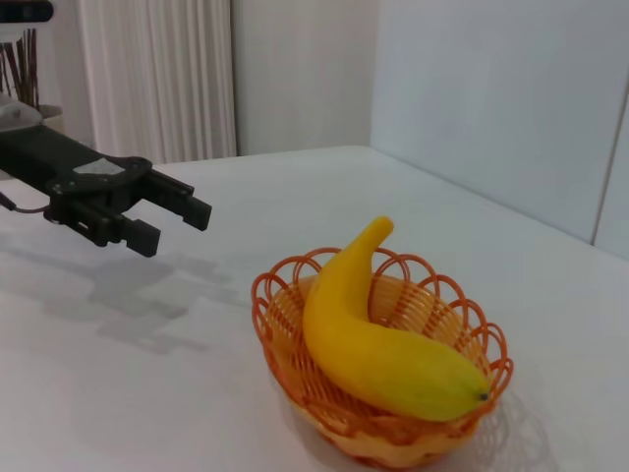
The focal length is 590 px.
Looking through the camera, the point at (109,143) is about 1.804 m away.
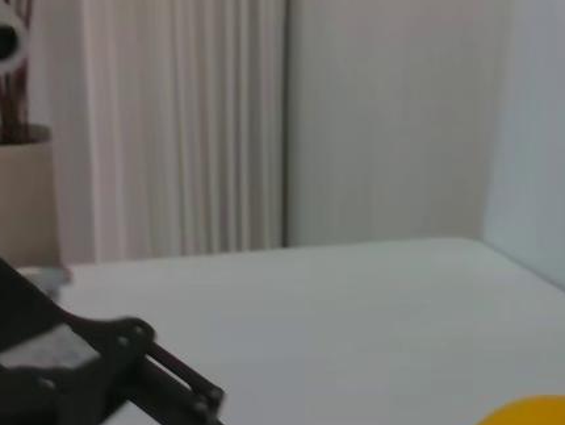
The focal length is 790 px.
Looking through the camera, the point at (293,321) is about 0.537 m away.
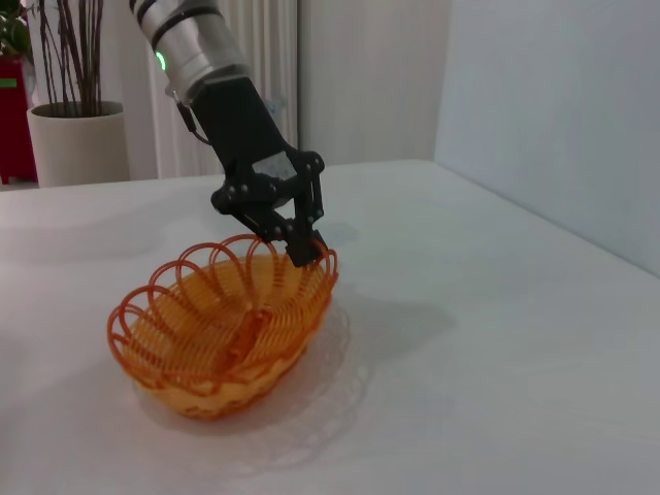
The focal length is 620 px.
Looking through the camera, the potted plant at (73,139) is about 2.058 m away.
